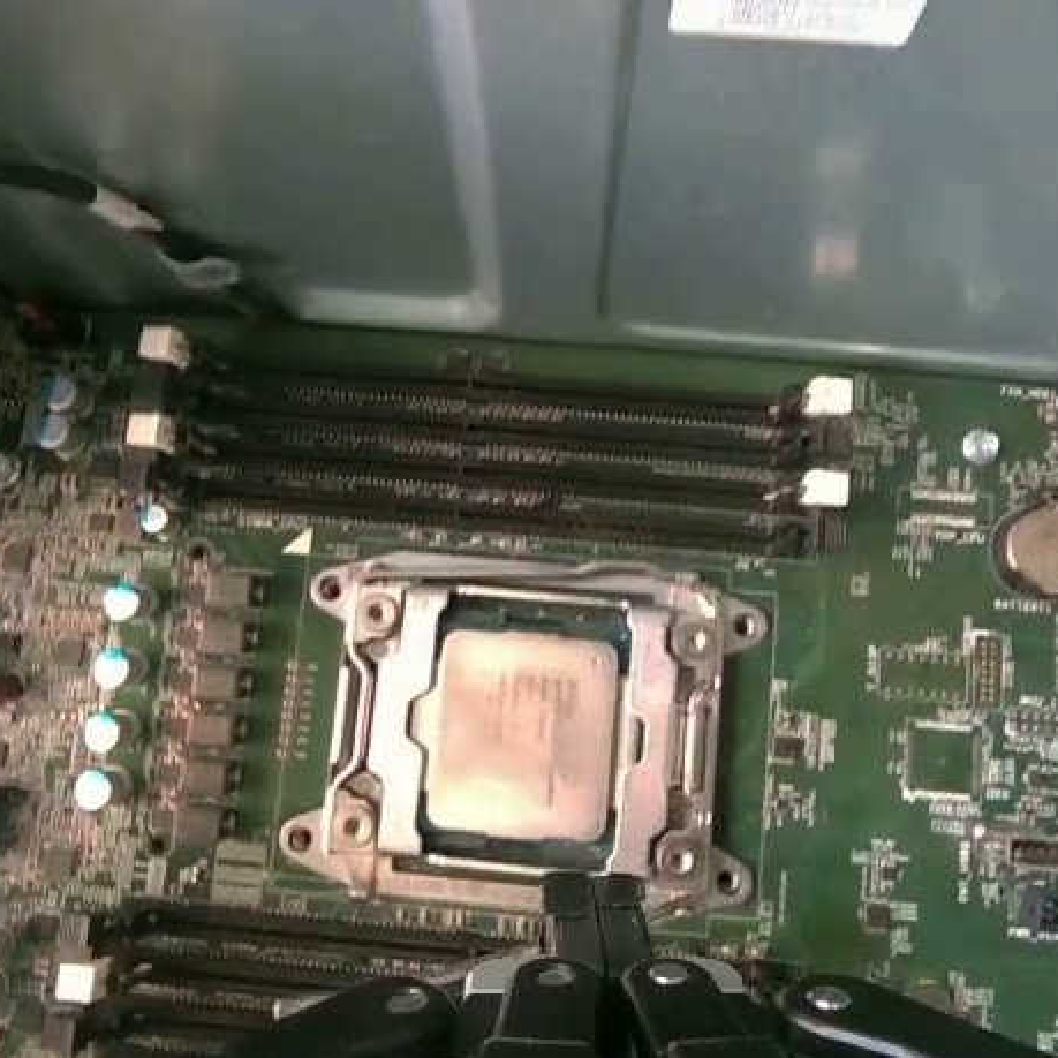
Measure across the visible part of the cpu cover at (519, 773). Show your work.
Physical size: about 7.6 cm
Edge pixels: (511, 910), (532, 560)
Apparent size = sqrt((532 - 511)^2 + (910 - 560)^2) = 351 px
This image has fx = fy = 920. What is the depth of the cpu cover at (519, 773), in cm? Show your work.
Distance from the camera = focal length * physical size / apparent size = 920 * 7.6 / 351 = 19.9 cm
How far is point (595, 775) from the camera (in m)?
0.194
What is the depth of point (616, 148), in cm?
14.3
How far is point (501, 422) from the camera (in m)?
0.211
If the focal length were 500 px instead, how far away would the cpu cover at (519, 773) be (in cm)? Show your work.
Distance from the camera = focal length * physical size / apparent size = 500 * 7.6 / 351 = 10.8 cm
